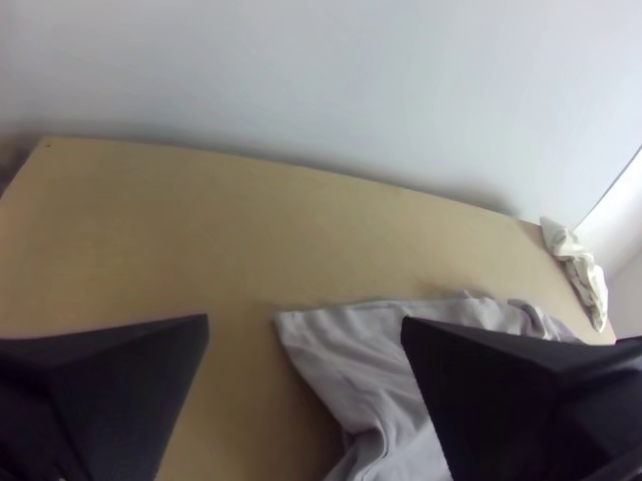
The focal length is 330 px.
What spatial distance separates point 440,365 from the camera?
8.2 cm

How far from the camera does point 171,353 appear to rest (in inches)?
3.05

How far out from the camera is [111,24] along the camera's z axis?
361 mm

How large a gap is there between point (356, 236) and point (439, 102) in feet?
1.111

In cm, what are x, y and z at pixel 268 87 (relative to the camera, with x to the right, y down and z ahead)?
(-8.6, -26.1, 51.2)

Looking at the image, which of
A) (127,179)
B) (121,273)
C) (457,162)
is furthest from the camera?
(457,162)

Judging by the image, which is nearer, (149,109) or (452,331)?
(452,331)

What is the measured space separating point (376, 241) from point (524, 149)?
522 millimetres

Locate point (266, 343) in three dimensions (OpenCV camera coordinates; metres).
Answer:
(-0.053, 0.101, 0.311)

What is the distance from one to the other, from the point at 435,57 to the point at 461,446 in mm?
594

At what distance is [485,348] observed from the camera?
0.065m

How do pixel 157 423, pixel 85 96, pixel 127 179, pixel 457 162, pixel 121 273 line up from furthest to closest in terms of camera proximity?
1. pixel 457 162
2. pixel 85 96
3. pixel 127 179
4. pixel 121 273
5. pixel 157 423

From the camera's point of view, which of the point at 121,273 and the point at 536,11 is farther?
the point at 536,11

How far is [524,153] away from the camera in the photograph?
0.683 metres

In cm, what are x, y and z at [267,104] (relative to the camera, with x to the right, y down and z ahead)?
(-9.2, -23.9, 53.7)

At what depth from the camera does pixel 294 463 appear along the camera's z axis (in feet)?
0.786

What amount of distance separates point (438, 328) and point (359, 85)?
53.6 cm

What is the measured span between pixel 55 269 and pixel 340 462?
1.124ft

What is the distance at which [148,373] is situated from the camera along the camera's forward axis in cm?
6.6

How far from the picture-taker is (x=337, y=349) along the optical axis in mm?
323

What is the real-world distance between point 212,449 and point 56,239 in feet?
0.940

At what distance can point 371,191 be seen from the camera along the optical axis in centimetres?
53.8

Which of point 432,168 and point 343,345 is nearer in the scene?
point 343,345
